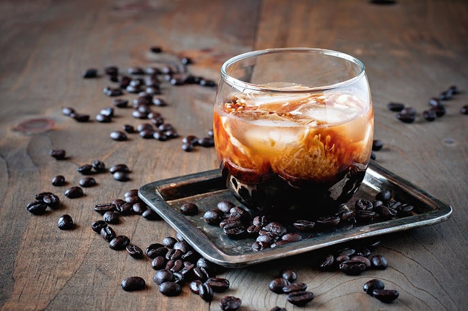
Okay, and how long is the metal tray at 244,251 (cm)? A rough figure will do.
16 cm
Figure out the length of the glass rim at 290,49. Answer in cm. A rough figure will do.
8 cm
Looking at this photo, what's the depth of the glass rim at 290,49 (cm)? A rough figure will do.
54 cm
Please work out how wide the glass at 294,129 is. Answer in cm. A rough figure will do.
9 cm
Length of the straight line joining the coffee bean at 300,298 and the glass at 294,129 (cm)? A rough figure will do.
9 cm
